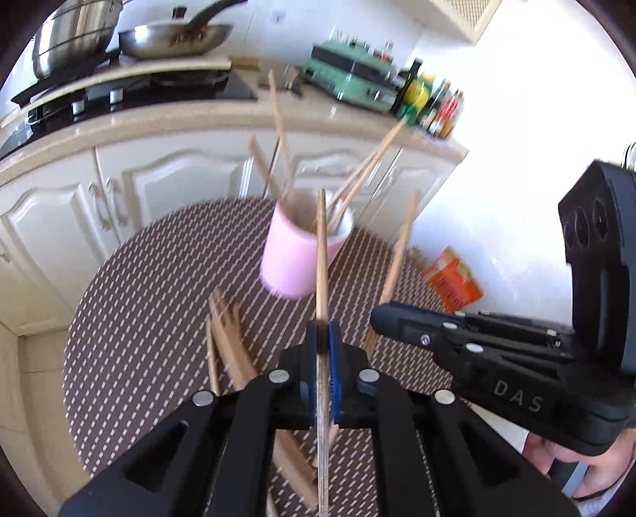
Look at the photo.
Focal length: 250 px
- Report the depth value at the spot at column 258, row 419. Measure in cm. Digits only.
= 5.9
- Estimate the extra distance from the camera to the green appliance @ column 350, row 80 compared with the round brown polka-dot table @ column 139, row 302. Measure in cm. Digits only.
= 33.1
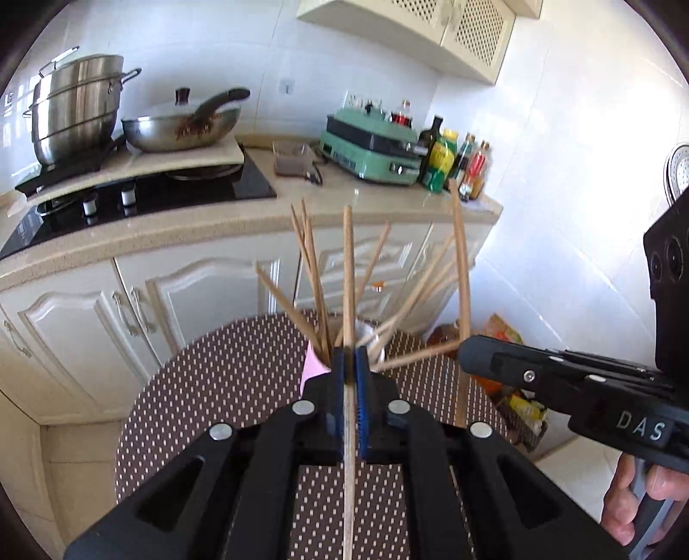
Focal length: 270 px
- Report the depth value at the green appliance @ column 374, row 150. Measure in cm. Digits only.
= 65.9
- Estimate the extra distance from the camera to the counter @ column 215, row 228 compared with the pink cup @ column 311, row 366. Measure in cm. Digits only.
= 15.6
